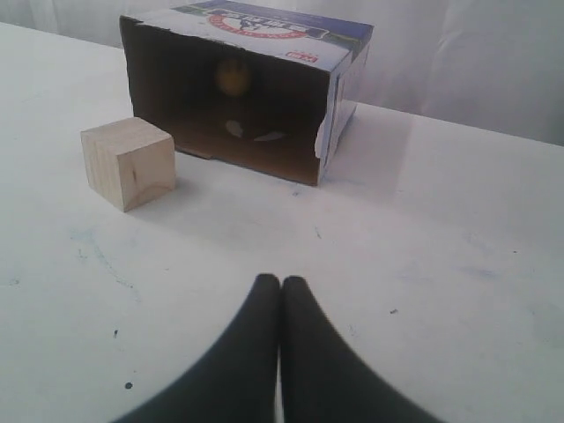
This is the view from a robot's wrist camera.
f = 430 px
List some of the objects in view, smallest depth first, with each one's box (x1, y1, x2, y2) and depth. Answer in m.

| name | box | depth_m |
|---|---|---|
| wooden block | [81, 117, 175, 212] | 0.393 |
| open cardboard box | [121, 1, 372, 185] | 0.664 |

